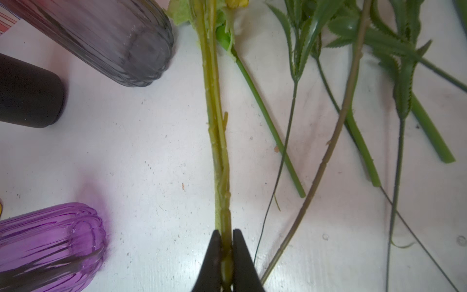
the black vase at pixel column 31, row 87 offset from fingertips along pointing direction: 20.7 cm
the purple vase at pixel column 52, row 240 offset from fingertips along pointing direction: 5.6 cm
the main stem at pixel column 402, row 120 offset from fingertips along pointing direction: 4.8 cm
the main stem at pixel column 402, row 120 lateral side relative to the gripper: right
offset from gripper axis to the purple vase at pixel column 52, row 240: left by 19.7 cm, down by 8.5 cm
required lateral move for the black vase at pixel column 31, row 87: left
